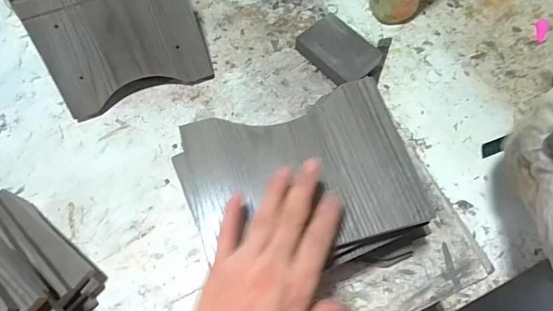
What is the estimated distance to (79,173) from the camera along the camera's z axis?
0.45 m

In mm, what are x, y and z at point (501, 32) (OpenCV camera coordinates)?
(342, -187, 565)

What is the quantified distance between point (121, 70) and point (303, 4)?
28.9 cm

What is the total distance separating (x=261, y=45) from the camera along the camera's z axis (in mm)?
528

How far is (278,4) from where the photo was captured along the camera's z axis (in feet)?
1.84

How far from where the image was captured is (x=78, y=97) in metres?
0.46

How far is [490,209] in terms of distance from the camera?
44.7 centimetres

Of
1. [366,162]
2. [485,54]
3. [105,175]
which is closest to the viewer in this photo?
[366,162]

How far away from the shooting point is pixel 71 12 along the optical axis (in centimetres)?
42.6

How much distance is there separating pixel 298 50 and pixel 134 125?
253mm

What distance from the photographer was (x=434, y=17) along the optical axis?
1.884 feet

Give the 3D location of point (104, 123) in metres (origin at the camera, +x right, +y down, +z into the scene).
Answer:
(-0.231, -0.043, 0.472)

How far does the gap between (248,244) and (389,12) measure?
43.9cm

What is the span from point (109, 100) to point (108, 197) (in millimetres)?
130

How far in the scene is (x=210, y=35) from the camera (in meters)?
0.53

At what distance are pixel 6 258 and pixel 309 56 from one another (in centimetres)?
42.3

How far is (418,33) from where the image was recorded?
22.14 inches

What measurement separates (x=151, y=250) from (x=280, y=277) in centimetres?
22.9

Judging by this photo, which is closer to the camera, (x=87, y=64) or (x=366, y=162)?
(x=366, y=162)

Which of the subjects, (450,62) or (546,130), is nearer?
(546,130)

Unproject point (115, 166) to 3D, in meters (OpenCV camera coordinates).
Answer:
(-0.206, 0.014, 0.449)

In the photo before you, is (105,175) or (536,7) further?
(536,7)

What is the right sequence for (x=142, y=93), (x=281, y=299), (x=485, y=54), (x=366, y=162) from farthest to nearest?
(x=485, y=54), (x=142, y=93), (x=366, y=162), (x=281, y=299)
